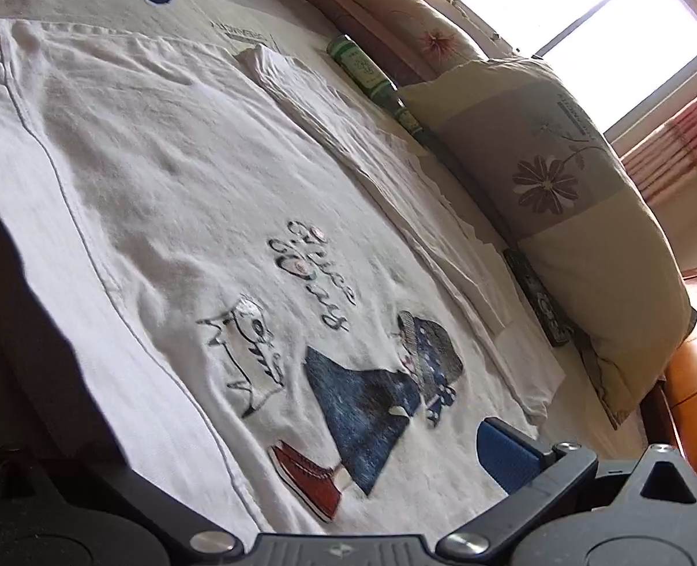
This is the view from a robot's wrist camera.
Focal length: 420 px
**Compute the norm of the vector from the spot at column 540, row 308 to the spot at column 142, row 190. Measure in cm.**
Approximately 53.1 cm.

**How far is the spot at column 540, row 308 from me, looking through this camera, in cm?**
Approximately 56.4 cm.

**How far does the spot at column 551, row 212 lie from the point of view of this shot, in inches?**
Approximately 24.0 in.

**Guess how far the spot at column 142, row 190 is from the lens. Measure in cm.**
Approximately 19.2 cm.

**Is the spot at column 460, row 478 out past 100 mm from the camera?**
Yep.

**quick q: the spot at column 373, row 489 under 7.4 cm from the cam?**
Nope.

